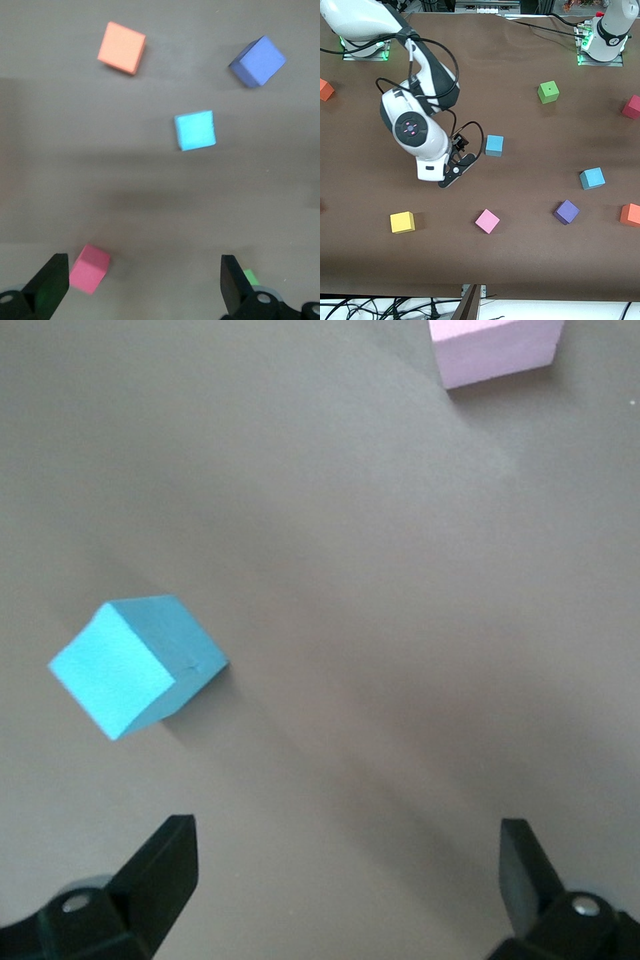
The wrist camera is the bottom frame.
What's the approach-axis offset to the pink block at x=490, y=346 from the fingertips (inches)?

Approx. 4.3 inches.

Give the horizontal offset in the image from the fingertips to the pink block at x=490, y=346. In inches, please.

For the pink block at x=490, y=346: 2.5 inches right.

